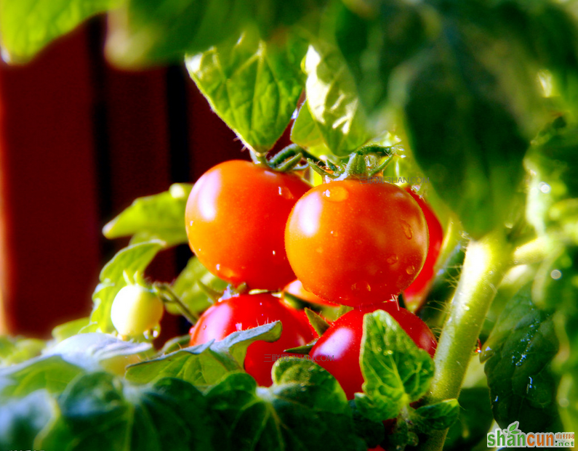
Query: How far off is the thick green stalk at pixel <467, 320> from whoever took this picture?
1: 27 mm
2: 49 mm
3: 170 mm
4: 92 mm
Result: 3
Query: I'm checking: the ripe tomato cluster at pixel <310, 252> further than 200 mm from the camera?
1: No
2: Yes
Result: 1
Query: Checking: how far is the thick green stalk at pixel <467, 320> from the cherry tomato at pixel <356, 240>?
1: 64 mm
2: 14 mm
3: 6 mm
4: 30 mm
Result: 4
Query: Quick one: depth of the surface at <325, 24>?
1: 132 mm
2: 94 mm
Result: 1
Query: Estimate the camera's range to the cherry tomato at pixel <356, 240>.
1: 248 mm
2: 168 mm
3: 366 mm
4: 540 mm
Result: 2
